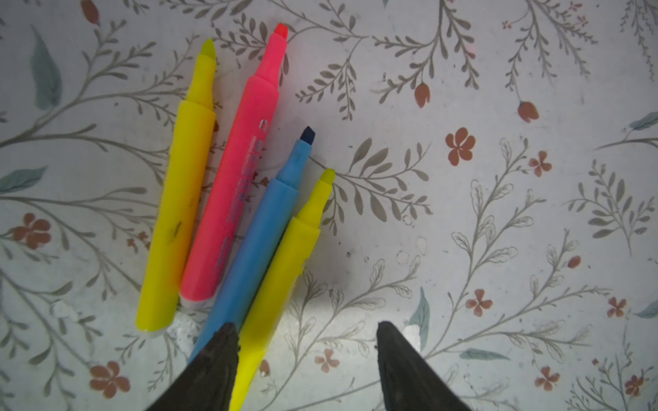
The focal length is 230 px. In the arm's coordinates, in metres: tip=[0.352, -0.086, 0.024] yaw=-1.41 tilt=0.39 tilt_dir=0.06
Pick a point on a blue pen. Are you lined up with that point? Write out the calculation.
Blue pen: pixel (256, 241)
Spot straight below the gripper: (305, 305)
Gap right in the picture ≈ -0.023 m
Gap up in the picture ≈ 0.035 m
Picture right, in the arm's axes = (cos(yaw), sin(yaw)) = (cos(-1.41), sin(-1.41)) = (0.160, -0.987)
Picture up, in the arm's axes = (-sin(yaw), cos(yaw)) = (0.987, 0.160)
Move = gap right * picture right + gap up * picture up = -0.023 * (0.160, -0.987) + 0.035 * (0.987, 0.160) = (0.031, 0.028) m
Target = tip + move = (0.352, -0.086) + (0.031, 0.028) = (0.383, -0.058) m
Distance to move = sqrt(0.031^2 + 0.028^2) = 0.042 m
Lined up (within 0.02 m)? 0.042 >= 0.02, so no
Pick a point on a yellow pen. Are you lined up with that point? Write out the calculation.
Yellow pen: pixel (178, 199)
Spot straight below the gripper: (305, 305)
Gap right in the picture ≈ -0.054 m
Gap up in the picture ≈ 0.052 m
Picture right, in the arm's axes = (cos(yaw), sin(yaw)) = (cos(-1.41), sin(-1.41)) = (0.160, -0.987)
Picture up, in the arm's axes = (-sin(yaw), cos(yaw)) = (0.987, 0.160)
Move = gap right * picture right + gap up * picture up = -0.054 * (0.160, -0.987) + 0.052 * (0.987, 0.160) = (0.043, 0.062) m
Target = tip + move = (0.352, -0.086) + (0.043, 0.062) = (0.395, -0.024) m
Distance to move = sqrt(0.043^2 + 0.062^2) = 0.075 m
Lined up (within 0.02 m)? 0.075 >= 0.02, so no
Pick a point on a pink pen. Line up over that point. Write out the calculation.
Pink pen: pixel (235, 170)
Spot straight below the gripper: (305, 305)
Gap right in the picture ≈ -0.030 m
Gap up in the picture ≈ 0.064 m
Picture right, in the arm's axes = (cos(yaw), sin(yaw)) = (cos(-1.41), sin(-1.41)) = (0.160, -0.987)
Picture up, in the arm's axes = (-sin(yaw), cos(yaw)) = (0.987, 0.160)
Move = gap right * picture right + gap up * picture up = -0.030 * (0.160, -0.987) + 0.064 * (0.987, 0.160) = (0.058, 0.040) m
Target = tip + move = (0.352, -0.086) + (0.058, 0.040) = (0.410, -0.046) m
Distance to move = sqrt(0.058^2 + 0.040^2) = 0.070 m
Lined up to begin with (within 0.02 m)? 0.070 >= 0.02, so no
